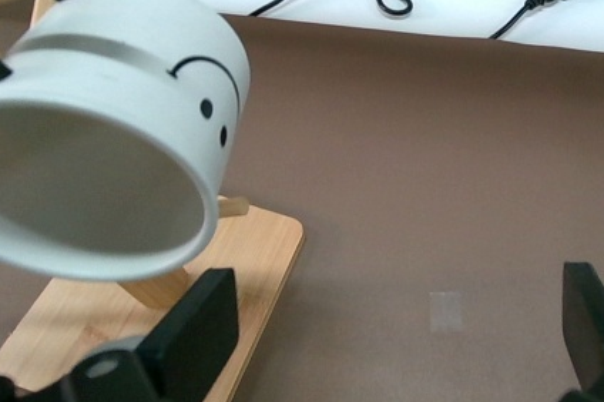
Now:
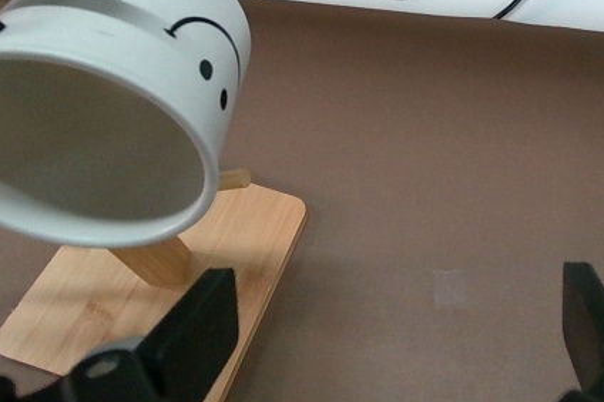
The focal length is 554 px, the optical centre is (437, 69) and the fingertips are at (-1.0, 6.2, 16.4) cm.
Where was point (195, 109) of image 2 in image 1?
[195, 148]
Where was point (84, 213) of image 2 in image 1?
[84, 246]
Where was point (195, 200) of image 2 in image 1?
[195, 235]
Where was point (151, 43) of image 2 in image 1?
[153, 85]
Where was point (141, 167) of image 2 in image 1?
[142, 200]
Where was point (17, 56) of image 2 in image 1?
[23, 103]
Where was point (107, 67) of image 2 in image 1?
[110, 112]
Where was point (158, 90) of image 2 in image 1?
[159, 132]
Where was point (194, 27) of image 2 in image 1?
[195, 67]
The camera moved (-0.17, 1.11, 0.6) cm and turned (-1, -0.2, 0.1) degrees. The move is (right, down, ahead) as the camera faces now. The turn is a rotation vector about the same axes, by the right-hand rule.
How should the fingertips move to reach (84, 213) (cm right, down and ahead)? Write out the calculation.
Same point in image 1: (84, 246)
Lens distortion: small
Corrected for the turn = (84, 246) rotated by (1, 0.2, -0.1) degrees = (89, 236)
Parallax in y = 236 - 213 = 23 px
Pixels from centre = 236 - 69 = 167 px
Depth = (focal length × move down - pixels from centre × move ahead) / parallax = (554 × 1.11 - 167 × 0.6) / 23 = (614.94 - 100.2) / 23 = 514.74 / 23 = 22.4 cm
Right of the camera = (x - centre x) × depth / focal length = (84 - 437) × 22.4 / 554 = -14.3 cm
Down from the camera = (y - centre y) × depth / focal length = (213 - 69) × 22.4 / 554 = 5.8 cm
Offset = (right, down, depth) - fingertips = (-14.3, 5.8, 22.4) - (-1.0, 6.2, 16.4) = (-13.3, -0.4, 6.0) cm
Is that point where the fingertips would close? no
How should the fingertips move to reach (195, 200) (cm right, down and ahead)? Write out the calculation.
Same point in image 1: (195, 235)
Lens distortion: small
Corrected for the turn = (195, 235) rotated by (1, 0.2, -0.1) degrees = (199, 225)
Parallax in y = 225 - 200 = 25 px
Pixels from centre = 225 - 69 = 156 px
Depth = (focal length × move down - pixels from centre × move ahead) / parallax = (554 × 1.11 - 156 × 0.6) / 25 = (614.94 - 93.6) / 25 = 521.34 / 25 = 20.9 cm
Right of the camera = (x - centre x) × depth / focal length = (195 - 437) × 20.9 / 554 = -9.1 cm
Down from the camera = (y - centre y) × depth / focal length = (200 - 69) × 20.9 / 554 = 4.9 cm
Offset = (right, down, depth) - fingertips = (-9.1, 4.9, 20.9) - (-1.0, 6.2, 16.4) = (-8.1, -1.3, 4.5) cm
Is that point where the fingertips would close? no
